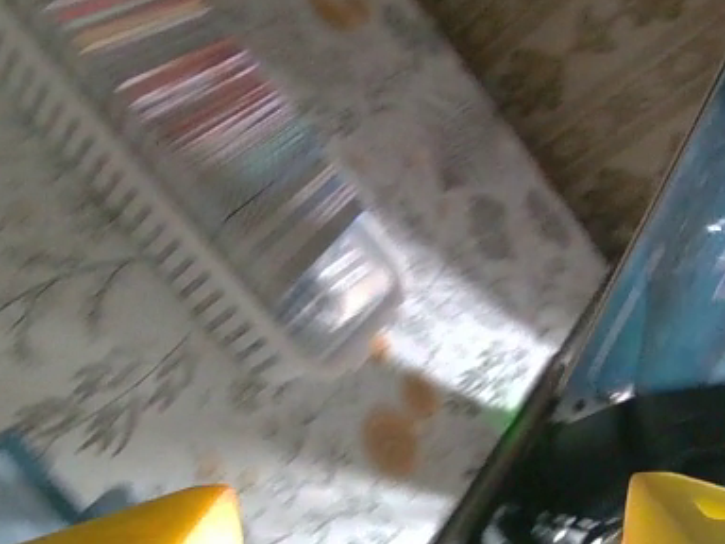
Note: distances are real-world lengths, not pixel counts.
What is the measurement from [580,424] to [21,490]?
0.306 meters

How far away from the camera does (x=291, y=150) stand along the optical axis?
0.360m

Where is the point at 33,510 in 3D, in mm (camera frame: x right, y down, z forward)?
(-112, 82, 262)

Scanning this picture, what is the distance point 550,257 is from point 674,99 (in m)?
0.191

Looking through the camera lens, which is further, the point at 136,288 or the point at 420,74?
the point at 420,74

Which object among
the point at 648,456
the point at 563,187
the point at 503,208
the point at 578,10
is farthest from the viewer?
the point at 563,187

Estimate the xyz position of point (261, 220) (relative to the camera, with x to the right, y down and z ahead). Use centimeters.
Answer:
(-4.4, -2.3, 32.7)

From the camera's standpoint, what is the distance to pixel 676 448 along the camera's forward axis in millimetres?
359

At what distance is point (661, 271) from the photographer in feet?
0.388

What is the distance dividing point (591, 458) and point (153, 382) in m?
0.247

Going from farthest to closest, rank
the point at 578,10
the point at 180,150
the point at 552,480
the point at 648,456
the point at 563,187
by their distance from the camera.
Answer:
the point at 563,187 → the point at 578,10 → the point at 552,480 → the point at 648,456 → the point at 180,150

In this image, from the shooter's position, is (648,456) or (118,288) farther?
(648,456)

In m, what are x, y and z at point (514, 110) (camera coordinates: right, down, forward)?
(0.151, -0.160, 0.714)

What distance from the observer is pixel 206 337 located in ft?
1.150

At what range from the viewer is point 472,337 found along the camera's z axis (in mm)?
479

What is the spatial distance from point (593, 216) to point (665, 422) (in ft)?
1.221

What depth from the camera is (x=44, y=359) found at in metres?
0.298

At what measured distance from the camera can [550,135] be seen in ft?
2.306

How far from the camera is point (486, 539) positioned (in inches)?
15.54

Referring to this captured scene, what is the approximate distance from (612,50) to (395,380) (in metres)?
0.404

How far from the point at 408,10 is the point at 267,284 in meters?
0.405

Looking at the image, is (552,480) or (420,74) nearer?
(552,480)

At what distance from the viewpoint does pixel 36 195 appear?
32.8 centimetres
